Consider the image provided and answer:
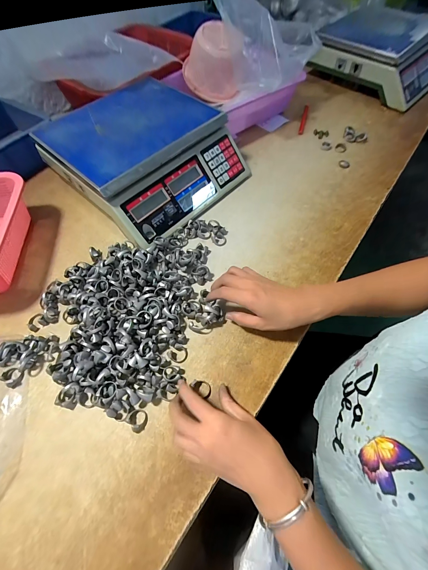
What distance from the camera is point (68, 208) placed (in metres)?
0.503

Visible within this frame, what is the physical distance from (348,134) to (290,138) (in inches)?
5.30

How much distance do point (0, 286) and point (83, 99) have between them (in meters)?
0.435

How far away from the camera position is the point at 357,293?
0.327 m

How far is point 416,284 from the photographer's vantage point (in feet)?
1.064

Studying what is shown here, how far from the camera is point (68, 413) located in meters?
0.322

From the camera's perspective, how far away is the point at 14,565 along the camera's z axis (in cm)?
25.6

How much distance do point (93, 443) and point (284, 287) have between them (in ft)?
0.998

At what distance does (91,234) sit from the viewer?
1.546 ft

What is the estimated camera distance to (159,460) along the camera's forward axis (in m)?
0.298

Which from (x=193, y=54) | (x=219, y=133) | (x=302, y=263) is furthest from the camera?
(x=193, y=54)

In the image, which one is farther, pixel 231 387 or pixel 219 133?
pixel 219 133

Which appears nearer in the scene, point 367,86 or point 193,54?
point 193,54

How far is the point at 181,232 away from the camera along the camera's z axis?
46.5 cm

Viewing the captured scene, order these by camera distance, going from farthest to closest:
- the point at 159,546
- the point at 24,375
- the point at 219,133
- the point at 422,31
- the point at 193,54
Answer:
the point at 422,31 > the point at 193,54 > the point at 219,133 > the point at 24,375 > the point at 159,546

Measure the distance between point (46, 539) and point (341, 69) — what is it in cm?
108.2

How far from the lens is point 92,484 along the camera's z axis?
11.35 inches

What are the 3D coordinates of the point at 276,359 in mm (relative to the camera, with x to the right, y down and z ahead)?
(85, 102, 353)

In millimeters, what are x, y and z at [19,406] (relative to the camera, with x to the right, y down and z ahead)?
(-250, 156, 331)

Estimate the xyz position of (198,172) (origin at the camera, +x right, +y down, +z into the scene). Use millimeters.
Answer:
(-29, -211, 482)

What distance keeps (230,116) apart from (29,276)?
1.704ft

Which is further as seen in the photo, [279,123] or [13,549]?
[279,123]

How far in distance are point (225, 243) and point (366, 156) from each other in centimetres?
39.9
